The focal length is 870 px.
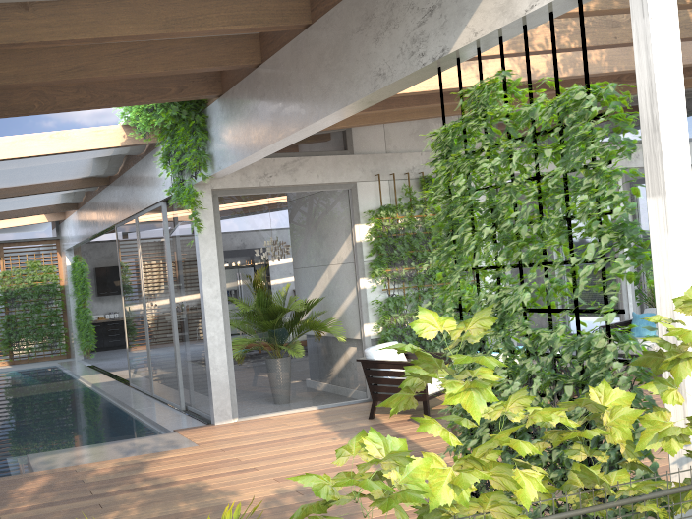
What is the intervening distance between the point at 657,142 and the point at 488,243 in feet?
4.02

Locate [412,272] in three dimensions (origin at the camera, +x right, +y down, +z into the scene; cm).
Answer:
(80, 16, 1067)

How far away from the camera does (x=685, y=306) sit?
9.28 feet

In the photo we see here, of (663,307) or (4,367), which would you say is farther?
(4,367)

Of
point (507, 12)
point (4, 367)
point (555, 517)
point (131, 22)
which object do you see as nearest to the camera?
point (555, 517)

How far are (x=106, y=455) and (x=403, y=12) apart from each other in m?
5.41

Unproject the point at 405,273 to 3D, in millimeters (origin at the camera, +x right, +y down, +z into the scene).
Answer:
(717, 175, 10646)

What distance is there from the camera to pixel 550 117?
157 inches

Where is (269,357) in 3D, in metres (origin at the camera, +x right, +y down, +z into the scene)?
(-0.88, 1.13, 10.04)

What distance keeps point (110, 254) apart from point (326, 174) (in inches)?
599

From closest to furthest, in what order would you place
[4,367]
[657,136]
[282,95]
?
1. [657,136]
2. [282,95]
3. [4,367]

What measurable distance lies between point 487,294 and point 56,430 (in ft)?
25.6

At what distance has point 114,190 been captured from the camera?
14.2 meters

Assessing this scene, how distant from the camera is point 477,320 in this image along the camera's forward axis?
2.44 metres

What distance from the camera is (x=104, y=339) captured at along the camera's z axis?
2340cm

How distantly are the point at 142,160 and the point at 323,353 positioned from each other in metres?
3.99

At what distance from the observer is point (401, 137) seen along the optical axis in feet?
35.7

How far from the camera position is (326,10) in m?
6.15

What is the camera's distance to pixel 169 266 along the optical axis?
11.2 metres

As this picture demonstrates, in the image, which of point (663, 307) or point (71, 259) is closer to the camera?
point (663, 307)

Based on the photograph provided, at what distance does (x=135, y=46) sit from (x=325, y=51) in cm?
178

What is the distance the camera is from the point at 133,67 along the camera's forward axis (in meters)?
6.97
